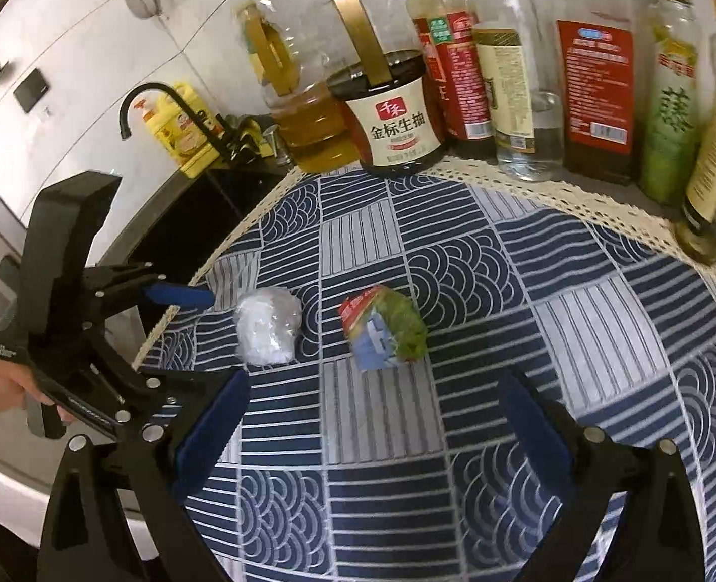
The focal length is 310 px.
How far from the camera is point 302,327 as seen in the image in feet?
0.784

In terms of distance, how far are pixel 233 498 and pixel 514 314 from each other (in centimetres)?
23.2

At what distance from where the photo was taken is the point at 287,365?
0.224 meters

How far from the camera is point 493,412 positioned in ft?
0.486

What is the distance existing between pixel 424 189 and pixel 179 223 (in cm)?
63.6

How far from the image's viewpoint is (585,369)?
135mm

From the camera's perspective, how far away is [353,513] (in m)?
0.144

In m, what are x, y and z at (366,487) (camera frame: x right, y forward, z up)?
(0.004, 0.151, -0.113)

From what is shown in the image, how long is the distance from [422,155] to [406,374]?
20.7cm

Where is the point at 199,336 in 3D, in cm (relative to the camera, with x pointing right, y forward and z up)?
(-16.4, 28.6, -4.7)

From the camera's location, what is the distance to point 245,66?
1.487 feet

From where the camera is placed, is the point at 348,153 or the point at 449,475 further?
the point at 348,153

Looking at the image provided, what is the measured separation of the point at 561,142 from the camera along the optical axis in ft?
0.636

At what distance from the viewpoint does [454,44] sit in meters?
0.179

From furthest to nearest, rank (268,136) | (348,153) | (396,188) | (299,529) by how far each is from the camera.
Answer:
(268,136) > (348,153) > (396,188) > (299,529)

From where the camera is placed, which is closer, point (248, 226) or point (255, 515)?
point (255, 515)

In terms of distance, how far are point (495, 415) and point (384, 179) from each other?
252mm

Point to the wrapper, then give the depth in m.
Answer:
(385, 326), 0.183 m
